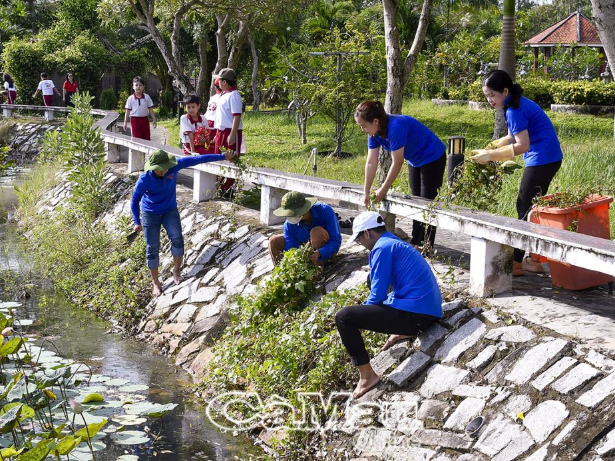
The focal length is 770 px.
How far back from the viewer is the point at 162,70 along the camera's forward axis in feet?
117

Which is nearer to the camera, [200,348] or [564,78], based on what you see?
[200,348]

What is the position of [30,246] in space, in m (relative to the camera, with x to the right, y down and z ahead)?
(-4.35, 0.25, 12.18)

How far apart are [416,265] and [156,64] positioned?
32598mm

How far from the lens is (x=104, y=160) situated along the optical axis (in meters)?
12.9

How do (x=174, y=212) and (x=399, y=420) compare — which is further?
(x=174, y=212)

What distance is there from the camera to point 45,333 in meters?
8.32

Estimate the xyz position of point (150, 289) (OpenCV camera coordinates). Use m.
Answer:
(-1.82, 0.68, 8.93)

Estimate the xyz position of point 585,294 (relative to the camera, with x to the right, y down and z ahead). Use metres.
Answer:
(1.94, 0.45, 5.36)

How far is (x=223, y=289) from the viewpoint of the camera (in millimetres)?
8024

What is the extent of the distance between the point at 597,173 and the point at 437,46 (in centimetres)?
2318

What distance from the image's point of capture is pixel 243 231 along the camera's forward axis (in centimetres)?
860

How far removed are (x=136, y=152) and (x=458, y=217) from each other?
8.16 metres

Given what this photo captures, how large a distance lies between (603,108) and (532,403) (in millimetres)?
18500

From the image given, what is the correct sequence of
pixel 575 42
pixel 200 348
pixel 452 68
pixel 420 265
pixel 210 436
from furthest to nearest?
pixel 575 42
pixel 452 68
pixel 200 348
pixel 210 436
pixel 420 265

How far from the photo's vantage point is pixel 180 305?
833 centimetres

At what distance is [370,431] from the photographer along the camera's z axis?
486cm

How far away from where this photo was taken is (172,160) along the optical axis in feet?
27.5

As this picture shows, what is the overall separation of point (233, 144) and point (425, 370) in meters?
4.61

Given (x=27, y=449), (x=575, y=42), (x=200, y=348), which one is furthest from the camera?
(x=575, y=42)

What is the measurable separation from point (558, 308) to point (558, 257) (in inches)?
18.5

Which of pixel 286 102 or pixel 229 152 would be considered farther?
pixel 286 102

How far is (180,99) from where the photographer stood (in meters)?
32.2
